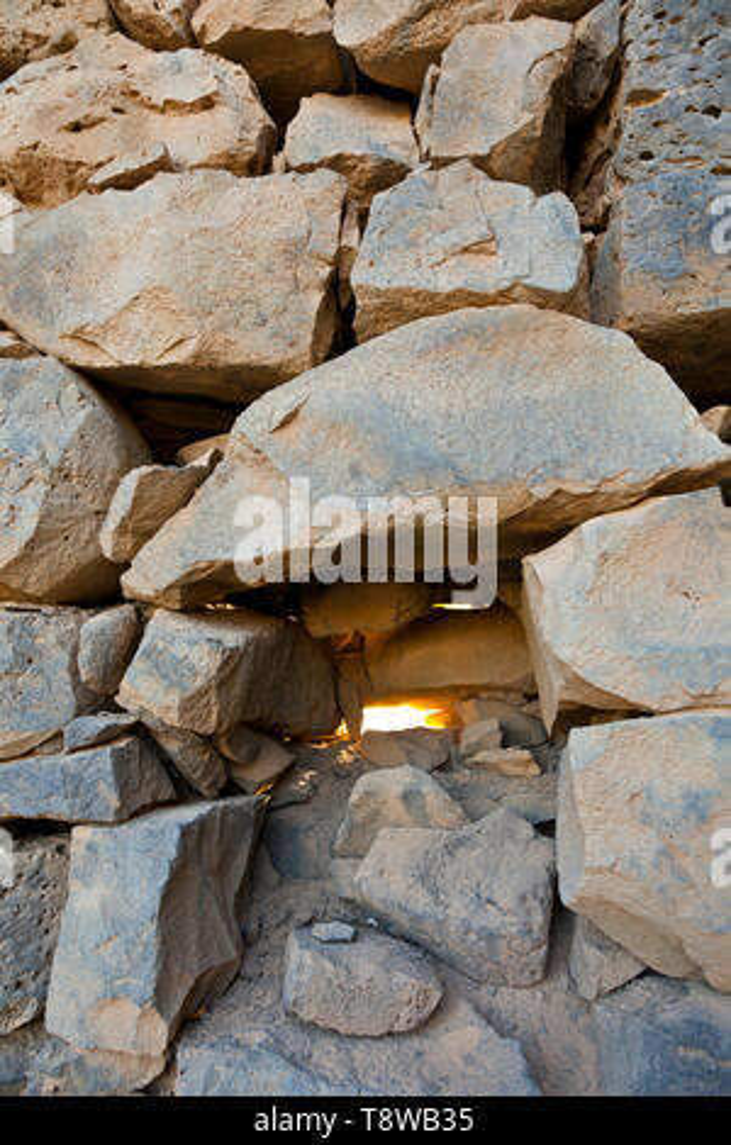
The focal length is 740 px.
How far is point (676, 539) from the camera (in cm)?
95.8
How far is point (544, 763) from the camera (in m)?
1.257
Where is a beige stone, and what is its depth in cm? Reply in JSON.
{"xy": [466, 249], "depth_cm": 107.2}
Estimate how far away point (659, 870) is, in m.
0.873
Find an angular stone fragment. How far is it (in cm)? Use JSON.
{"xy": [149, 924], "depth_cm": 94.3}
